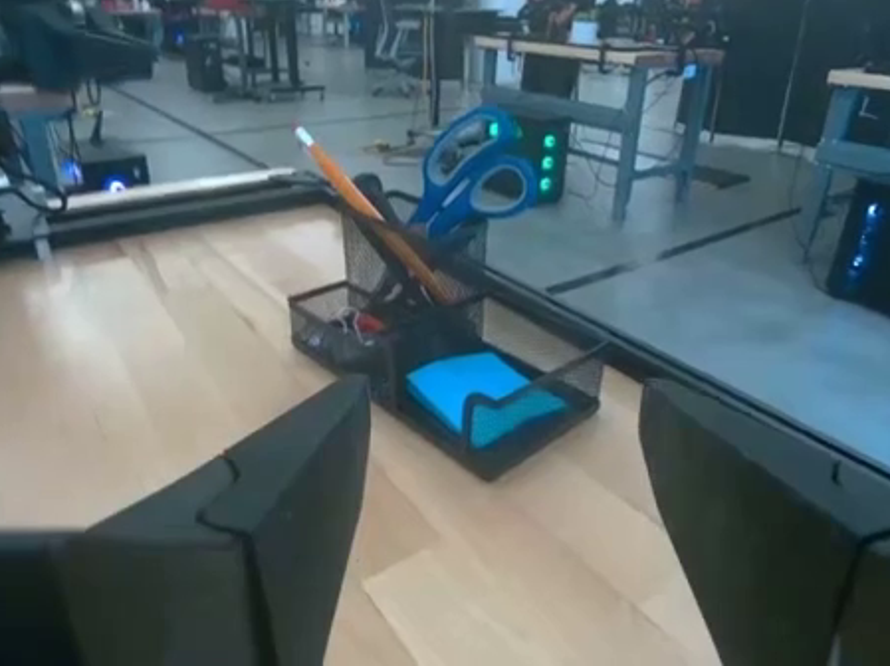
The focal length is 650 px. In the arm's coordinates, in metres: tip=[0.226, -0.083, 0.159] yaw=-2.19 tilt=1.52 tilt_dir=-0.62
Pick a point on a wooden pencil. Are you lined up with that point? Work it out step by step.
Wooden pencil: pixel (361, 203)
Where the gripper would land if lowered straight down: below the image
Gap right in the image ≈ -0.071 m
Gap up in the image ≈ 0.356 m
Image right, in the arm's axes = (cos(yaw), sin(yaw)) = (cos(-2.19), sin(-2.19)) = (-0.580, -0.814)
Image up, in the arm's axes = (-sin(yaw), cos(yaw)) = (0.814, -0.580)
Move = gap right × image right + gap up × image up = -0.071 × (-0.580, -0.814) + 0.356 × (0.814, -0.580) = (0.331, -0.149) m
Target = tip + move = (0.226, -0.083) + (0.331, -0.149) = (0.557, -0.232) m
Distance to move = √(0.331² + (-0.149)²) = 0.363 m
Lined up (within 0.02 m)? 0.363 ≥ 0.02, so no
